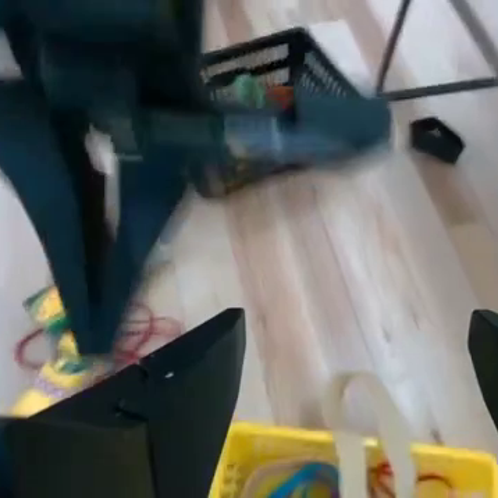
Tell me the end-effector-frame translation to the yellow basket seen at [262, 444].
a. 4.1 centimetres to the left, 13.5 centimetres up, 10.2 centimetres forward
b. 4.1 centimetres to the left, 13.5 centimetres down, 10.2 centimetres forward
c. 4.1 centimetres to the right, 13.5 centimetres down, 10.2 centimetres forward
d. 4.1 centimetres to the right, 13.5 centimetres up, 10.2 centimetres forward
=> b
